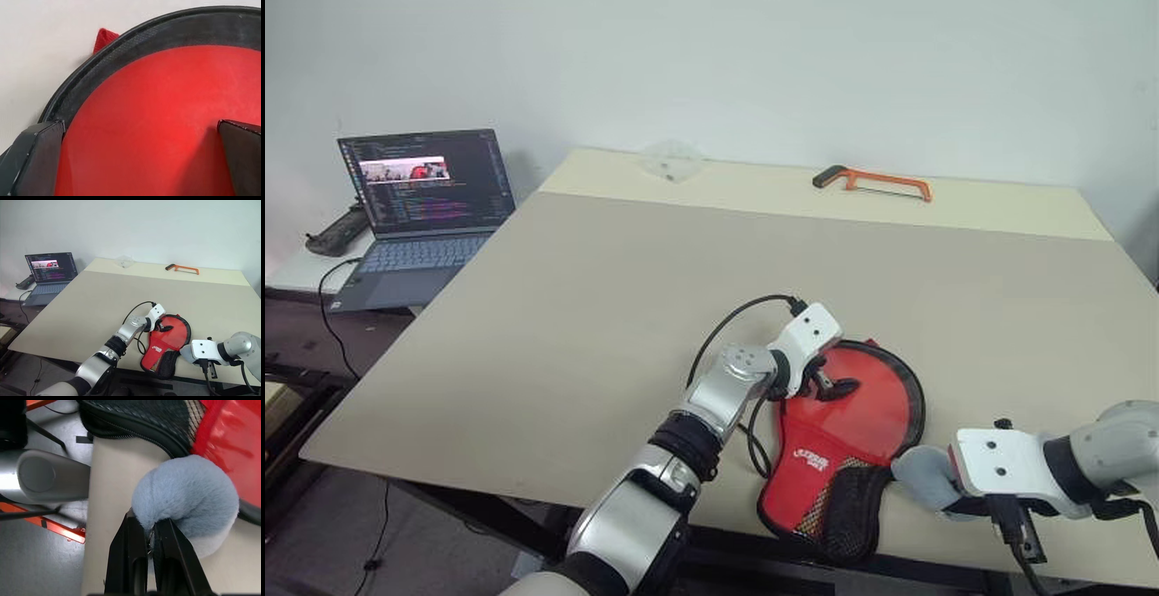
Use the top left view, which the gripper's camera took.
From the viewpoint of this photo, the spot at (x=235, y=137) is 97 millimetres away.
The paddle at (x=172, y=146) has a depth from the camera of 107 millimetres.
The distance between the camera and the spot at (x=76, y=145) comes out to 103 millimetres.
